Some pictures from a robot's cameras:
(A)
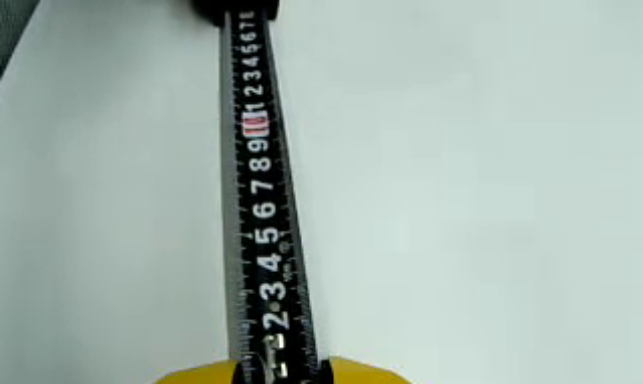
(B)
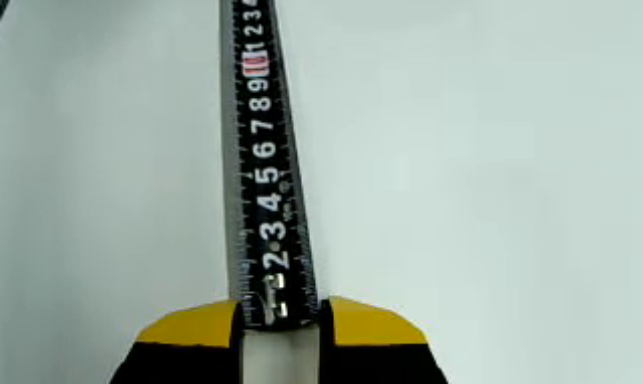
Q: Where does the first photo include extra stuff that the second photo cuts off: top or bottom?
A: top
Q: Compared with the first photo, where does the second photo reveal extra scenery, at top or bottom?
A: bottom
